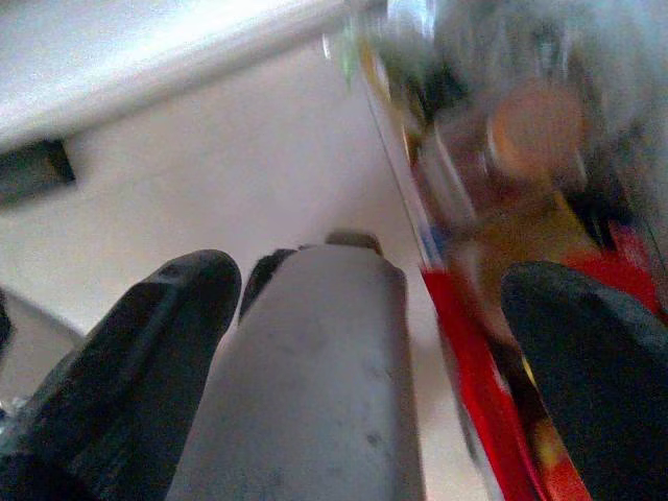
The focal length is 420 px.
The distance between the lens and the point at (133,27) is 46.6 cm.
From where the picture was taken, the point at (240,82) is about 56.5 cm away.
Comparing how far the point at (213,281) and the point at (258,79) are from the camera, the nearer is the point at (213,281).
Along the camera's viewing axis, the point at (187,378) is 7.8 cm out.
